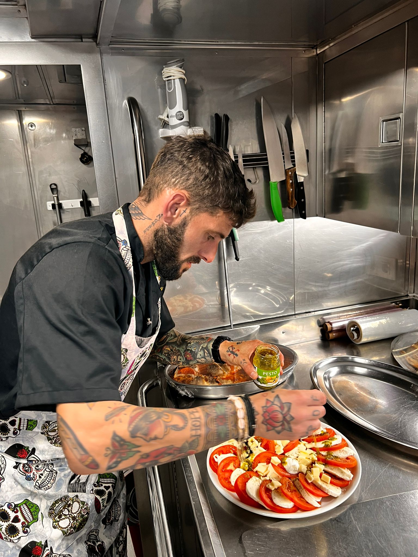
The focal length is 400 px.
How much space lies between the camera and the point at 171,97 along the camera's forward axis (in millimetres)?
1478

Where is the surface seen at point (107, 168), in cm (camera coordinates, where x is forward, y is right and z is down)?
(153, -39, -42)

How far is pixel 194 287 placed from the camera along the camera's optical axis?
1.72 m

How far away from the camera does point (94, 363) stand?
0.71 metres

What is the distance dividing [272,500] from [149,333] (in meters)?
0.49

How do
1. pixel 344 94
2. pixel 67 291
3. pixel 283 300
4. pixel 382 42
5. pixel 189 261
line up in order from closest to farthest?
pixel 67 291 < pixel 189 261 < pixel 382 42 < pixel 344 94 < pixel 283 300

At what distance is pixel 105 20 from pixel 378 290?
5.30ft

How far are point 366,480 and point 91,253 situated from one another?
827 millimetres

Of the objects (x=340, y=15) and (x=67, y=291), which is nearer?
(x=67, y=291)

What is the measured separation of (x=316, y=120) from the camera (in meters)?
1.72

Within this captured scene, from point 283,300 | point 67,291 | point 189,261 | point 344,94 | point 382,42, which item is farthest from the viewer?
point 283,300

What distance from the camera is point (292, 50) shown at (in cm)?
165

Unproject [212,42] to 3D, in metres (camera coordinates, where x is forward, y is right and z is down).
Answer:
(1.54, 0.02, -0.91)

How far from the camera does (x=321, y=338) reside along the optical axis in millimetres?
1762

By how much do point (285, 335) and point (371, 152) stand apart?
2.66ft

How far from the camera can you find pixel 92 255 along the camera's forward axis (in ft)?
2.59

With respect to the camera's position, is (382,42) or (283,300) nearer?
(382,42)

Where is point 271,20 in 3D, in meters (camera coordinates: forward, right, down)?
(1.37, 0.22, -0.88)

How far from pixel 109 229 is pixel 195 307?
2.97 feet

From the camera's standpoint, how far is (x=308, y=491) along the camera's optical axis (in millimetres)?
877

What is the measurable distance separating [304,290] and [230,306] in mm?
378

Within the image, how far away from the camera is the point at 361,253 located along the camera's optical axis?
1.91 meters

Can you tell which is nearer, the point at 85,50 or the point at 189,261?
the point at 189,261
